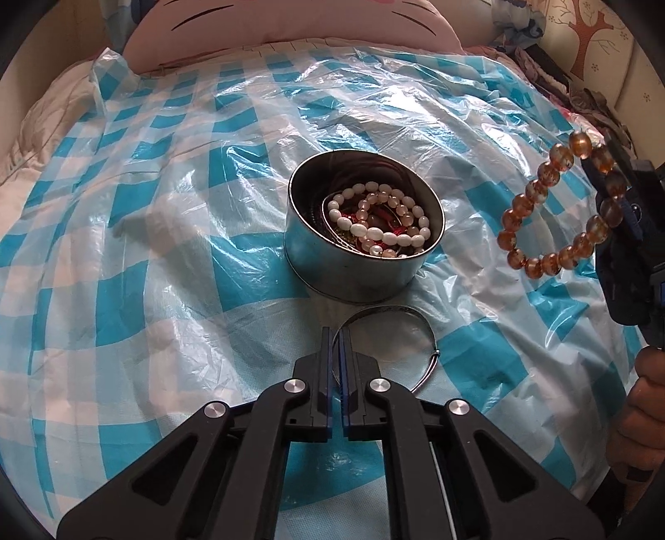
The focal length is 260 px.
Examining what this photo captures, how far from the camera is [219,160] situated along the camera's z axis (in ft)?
0.66

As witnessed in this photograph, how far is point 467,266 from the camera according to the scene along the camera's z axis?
0.574 feet

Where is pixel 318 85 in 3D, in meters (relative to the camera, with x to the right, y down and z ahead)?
(-0.020, -0.313, 0.352)

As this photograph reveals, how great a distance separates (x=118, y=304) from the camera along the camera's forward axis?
0.13 m

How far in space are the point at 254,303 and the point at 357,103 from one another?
0.970 ft

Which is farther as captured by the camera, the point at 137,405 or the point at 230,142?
the point at 230,142

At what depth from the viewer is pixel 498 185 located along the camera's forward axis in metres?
0.20

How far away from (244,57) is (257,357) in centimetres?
73.1

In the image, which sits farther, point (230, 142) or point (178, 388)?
point (230, 142)

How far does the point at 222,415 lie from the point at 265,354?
64 mm

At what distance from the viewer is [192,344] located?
12.2 cm

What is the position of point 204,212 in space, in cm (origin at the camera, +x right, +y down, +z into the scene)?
(-9.2, -4.2, 16.8)

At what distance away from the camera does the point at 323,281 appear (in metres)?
0.15

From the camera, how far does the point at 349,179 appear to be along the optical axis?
0.587ft

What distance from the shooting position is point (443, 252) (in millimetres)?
183

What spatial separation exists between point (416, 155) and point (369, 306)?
6.52 inches

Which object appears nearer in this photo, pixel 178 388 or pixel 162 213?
pixel 178 388

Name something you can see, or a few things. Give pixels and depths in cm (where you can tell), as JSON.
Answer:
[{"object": "bed", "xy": [45, 116]}, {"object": "blue-and-white checked plastic sheet", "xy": [166, 249], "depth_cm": 15.3}]
